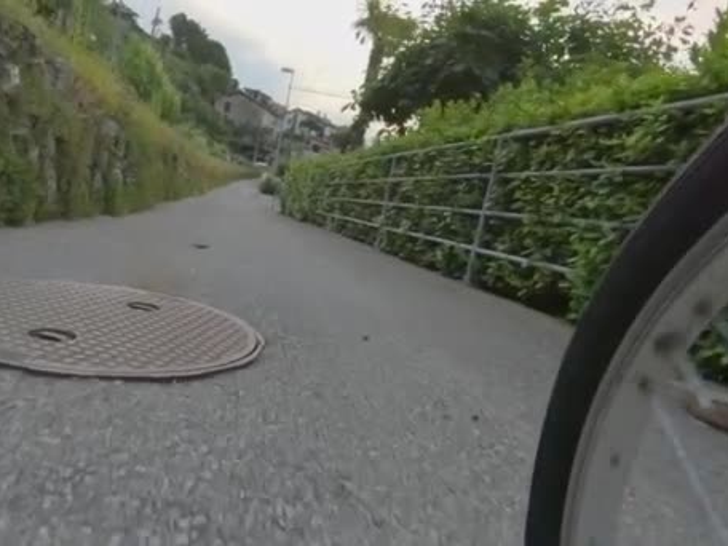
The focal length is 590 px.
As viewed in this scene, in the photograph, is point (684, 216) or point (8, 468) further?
point (8, 468)

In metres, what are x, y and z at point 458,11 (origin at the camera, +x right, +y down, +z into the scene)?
(1.58, -4.38, 10.04)

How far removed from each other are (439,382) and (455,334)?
0.90 m

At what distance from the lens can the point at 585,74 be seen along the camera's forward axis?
5.15m

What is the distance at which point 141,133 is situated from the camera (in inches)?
363

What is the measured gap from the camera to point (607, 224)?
320cm

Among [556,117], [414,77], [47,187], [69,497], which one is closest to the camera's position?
[69,497]

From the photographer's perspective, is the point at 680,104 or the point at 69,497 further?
the point at 680,104

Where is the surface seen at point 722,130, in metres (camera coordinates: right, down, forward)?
(0.35, -0.14, 0.60)

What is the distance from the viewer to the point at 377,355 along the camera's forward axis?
258 cm

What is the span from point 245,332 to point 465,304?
2030 millimetres

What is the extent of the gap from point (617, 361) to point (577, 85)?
453 cm

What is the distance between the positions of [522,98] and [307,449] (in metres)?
4.40

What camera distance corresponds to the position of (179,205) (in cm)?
1232

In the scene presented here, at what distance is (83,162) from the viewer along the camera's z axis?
20.4ft

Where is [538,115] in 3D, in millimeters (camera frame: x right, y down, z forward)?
(1266, -1144, 4389)

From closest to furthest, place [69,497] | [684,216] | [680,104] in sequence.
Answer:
[684,216], [69,497], [680,104]

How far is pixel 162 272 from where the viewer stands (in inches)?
150

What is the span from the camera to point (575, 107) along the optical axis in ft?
13.0

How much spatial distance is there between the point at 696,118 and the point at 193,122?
116 ft

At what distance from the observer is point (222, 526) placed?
1.13 meters

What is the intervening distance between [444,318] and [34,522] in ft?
9.16

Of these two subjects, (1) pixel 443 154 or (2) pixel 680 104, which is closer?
(2) pixel 680 104
